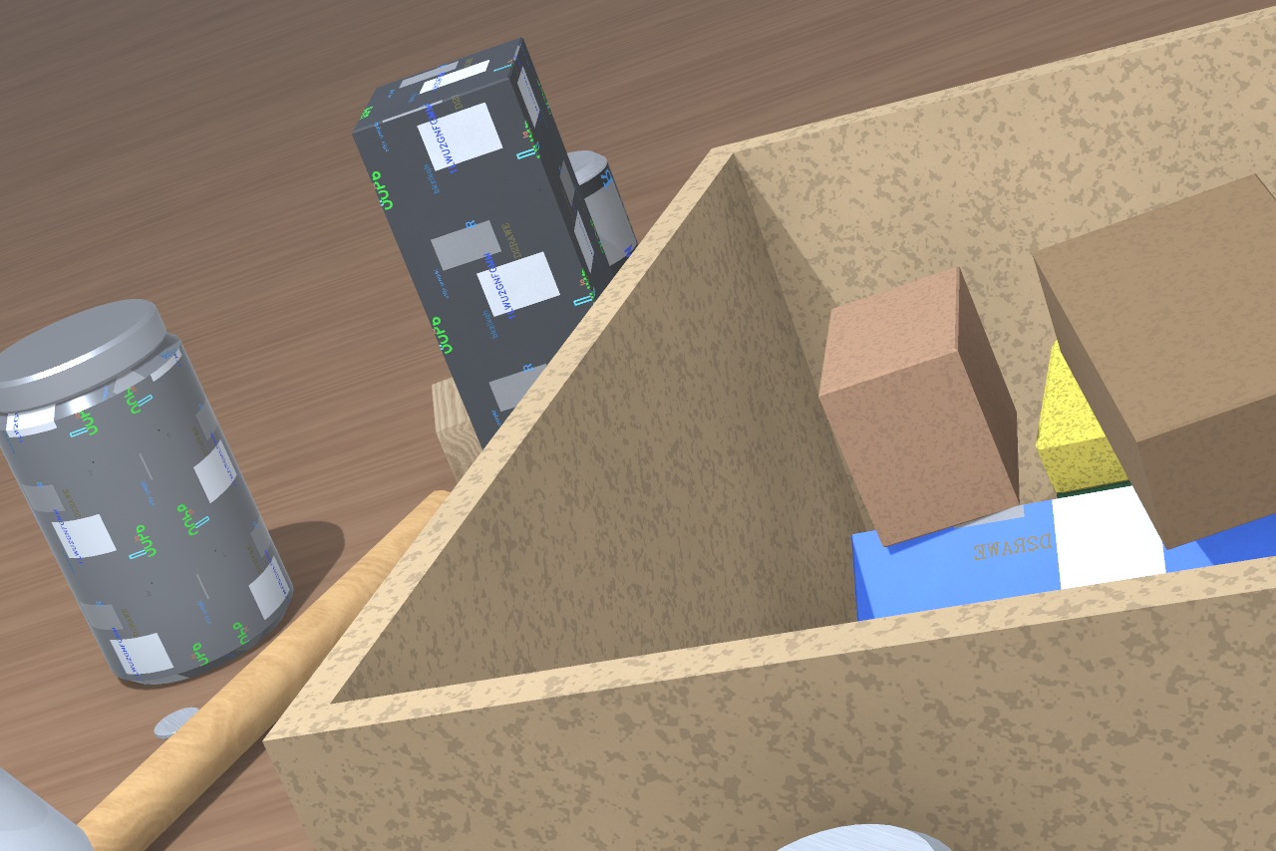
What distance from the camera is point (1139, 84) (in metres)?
0.768

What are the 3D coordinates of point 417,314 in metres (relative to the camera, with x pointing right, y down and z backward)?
(-0.133, -0.067, -1.393)

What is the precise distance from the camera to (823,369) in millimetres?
754

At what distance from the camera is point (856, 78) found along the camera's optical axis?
1.533 m

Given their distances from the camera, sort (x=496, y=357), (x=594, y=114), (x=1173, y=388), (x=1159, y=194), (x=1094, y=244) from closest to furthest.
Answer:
(x=1173, y=388), (x=1094, y=244), (x=1159, y=194), (x=496, y=357), (x=594, y=114)

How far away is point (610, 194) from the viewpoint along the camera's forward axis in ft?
3.385

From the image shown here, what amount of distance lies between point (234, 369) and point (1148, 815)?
3.389ft

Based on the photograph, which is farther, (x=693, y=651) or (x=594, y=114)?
(x=594, y=114)

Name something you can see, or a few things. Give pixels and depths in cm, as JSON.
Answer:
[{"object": "coin", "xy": [173, 722], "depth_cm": 96.8}]

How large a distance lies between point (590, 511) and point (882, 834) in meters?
0.217

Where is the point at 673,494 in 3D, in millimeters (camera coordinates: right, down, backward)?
(11, 22, -720)

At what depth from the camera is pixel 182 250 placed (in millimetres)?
1764

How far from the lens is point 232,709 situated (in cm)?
91.0

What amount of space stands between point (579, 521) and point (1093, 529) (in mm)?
178

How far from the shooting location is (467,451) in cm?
106.1

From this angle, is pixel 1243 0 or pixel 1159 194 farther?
pixel 1243 0

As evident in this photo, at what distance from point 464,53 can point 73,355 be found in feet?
3.825

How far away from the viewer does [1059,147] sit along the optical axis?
2.581 ft
